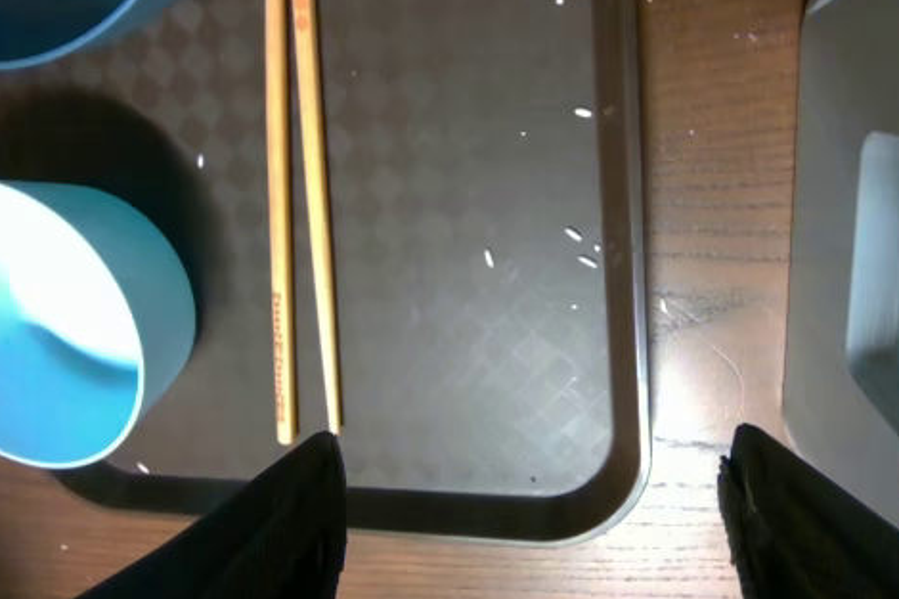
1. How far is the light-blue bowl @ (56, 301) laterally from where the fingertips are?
Roughly 217 millimeters to the left.
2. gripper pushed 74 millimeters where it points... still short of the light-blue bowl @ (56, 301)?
yes
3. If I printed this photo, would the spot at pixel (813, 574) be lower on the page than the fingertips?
Yes.
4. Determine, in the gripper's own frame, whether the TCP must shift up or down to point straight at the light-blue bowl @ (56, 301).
Move down.
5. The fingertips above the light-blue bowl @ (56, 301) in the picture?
No.
